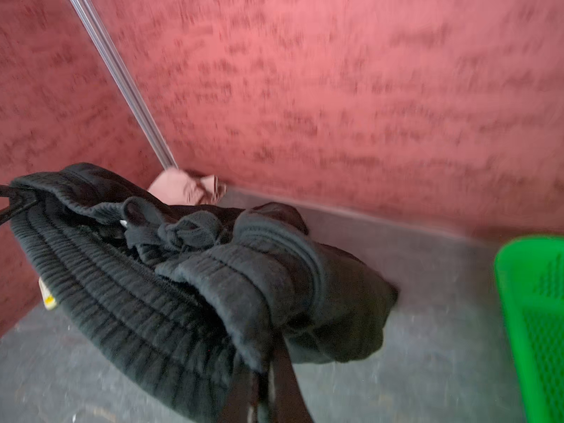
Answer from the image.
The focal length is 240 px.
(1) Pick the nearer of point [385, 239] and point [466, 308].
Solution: point [466, 308]
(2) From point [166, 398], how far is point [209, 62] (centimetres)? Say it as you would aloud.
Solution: fifty-seven centimetres
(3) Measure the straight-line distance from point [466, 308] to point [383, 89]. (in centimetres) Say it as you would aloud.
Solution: thirty-five centimetres
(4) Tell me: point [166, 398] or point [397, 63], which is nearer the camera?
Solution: point [166, 398]
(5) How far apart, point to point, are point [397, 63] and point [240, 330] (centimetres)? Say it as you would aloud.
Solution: forty-two centimetres
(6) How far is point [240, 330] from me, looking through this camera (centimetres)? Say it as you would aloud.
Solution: seven centimetres
